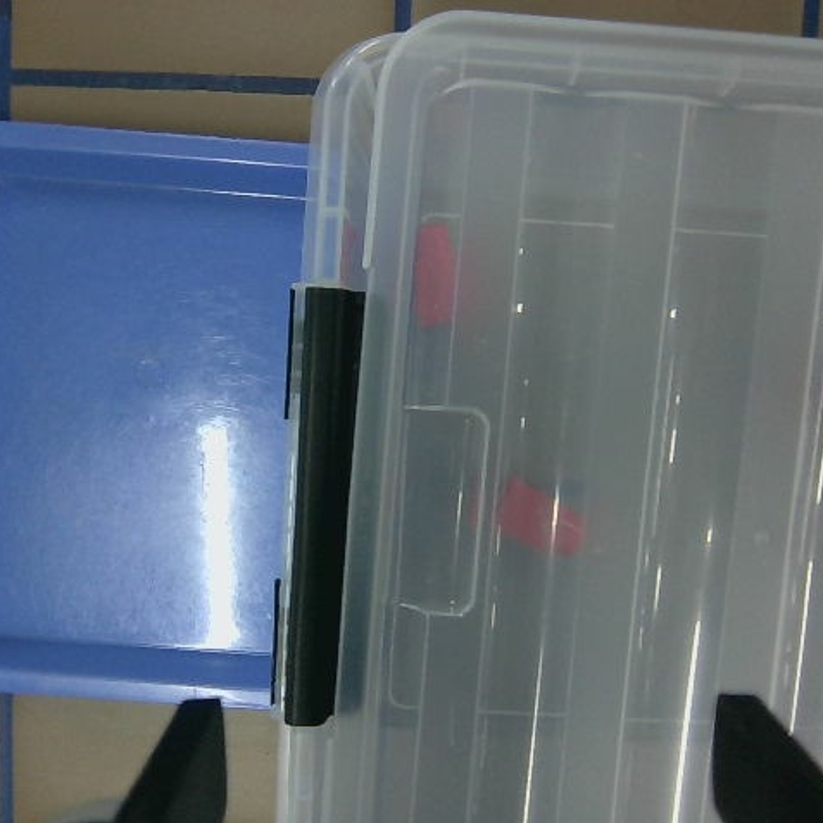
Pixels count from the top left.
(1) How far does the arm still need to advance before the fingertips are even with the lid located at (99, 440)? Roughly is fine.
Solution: 0.33 metres
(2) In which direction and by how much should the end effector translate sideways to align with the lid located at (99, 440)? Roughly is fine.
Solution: Left 0.20 metres
